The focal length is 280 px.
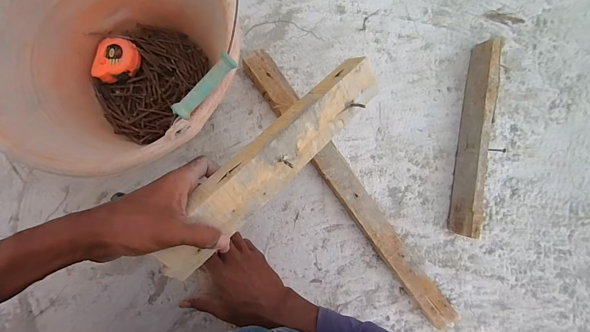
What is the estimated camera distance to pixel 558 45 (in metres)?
0.58

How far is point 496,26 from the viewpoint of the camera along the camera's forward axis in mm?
570

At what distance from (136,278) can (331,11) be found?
0.58 m

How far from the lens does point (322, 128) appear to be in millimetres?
365

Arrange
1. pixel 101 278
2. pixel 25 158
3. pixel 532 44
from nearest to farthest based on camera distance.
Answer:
pixel 25 158
pixel 101 278
pixel 532 44

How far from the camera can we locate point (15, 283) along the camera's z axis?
0.21 metres

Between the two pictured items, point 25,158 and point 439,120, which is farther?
point 439,120

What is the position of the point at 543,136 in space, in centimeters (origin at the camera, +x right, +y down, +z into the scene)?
(51.9, -6.2, 59.1)

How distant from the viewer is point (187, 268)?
29.5 centimetres

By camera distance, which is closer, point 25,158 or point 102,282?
point 25,158

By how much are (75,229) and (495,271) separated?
2.332 ft

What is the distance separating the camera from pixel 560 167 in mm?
603

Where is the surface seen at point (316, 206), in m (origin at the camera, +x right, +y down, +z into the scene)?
(0.041, 0.075, 0.528)

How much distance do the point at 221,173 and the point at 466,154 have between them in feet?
1.55

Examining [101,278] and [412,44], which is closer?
[101,278]

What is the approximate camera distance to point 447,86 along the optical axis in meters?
0.56

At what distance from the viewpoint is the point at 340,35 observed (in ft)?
1.73

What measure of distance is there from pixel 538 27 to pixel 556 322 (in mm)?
620

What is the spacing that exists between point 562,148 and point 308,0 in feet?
2.00

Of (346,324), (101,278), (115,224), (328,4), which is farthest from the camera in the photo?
(328,4)

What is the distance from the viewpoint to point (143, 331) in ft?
1.56

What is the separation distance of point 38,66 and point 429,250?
69.2 cm

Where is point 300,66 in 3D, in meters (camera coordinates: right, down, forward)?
(0.010, -0.181, 0.518)
